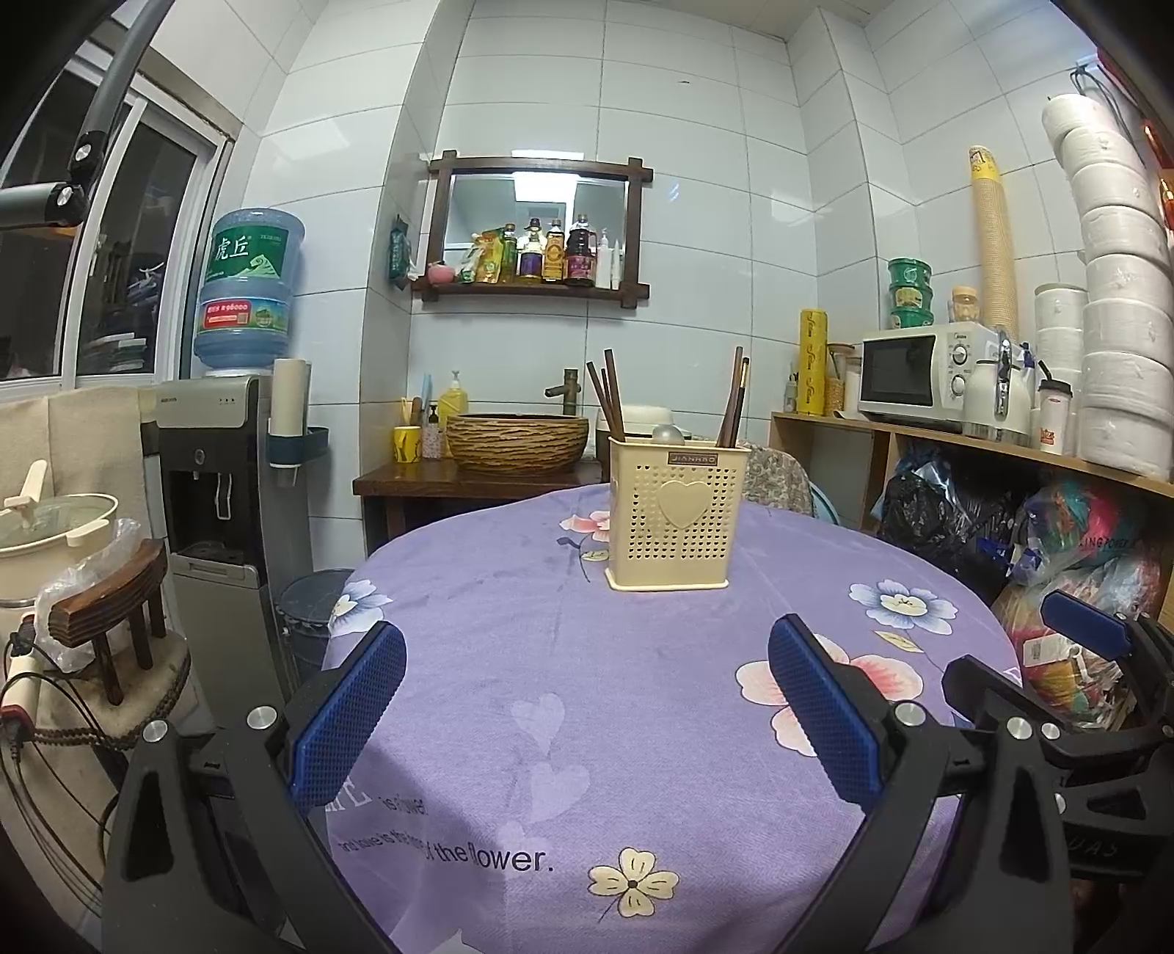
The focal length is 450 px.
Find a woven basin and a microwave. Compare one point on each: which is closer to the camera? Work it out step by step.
Woven basin: at (483, 442), depth ≈ 105.0 cm
Microwave: at (915, 372), depth ≈ 91.1 cm
Compare the depths: 91.1 < 105.0
Answer: microwave
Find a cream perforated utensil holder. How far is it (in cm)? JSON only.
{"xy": [674, 494], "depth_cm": 44.4}
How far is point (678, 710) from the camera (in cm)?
27.4
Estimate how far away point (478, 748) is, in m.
0.23
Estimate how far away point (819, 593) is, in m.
0.46
